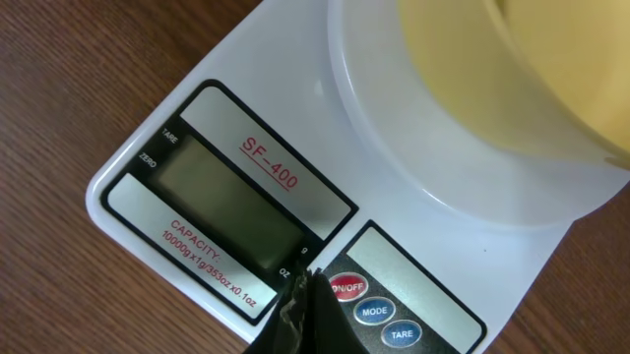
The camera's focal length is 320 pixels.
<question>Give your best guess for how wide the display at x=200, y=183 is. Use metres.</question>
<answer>0.020 m</answer>
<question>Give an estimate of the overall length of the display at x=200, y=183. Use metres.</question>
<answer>0.051 m</answer>
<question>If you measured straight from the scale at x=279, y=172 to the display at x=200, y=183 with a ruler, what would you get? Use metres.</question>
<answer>0.027 m</answer>
